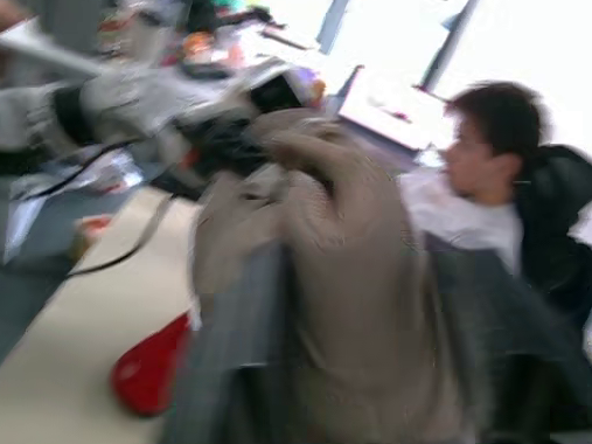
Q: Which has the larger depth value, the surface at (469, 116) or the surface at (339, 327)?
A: surface at (469, 116)
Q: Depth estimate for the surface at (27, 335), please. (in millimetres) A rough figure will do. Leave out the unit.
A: 455
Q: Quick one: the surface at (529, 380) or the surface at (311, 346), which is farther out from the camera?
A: surface at (311, 346)
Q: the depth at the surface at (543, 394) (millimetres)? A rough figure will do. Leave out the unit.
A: 68
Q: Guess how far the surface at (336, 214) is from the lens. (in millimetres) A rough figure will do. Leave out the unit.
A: 92
